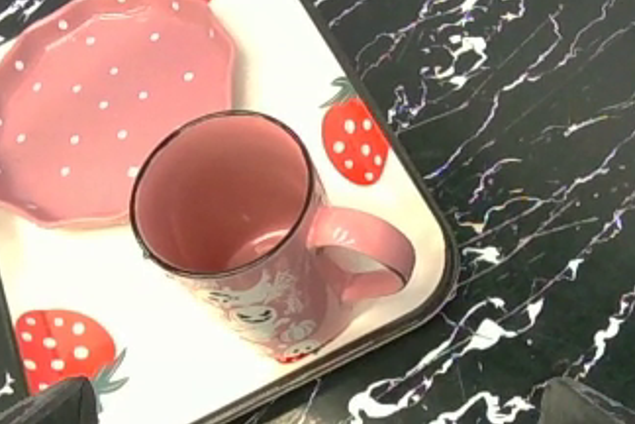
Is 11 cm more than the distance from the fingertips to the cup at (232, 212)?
no

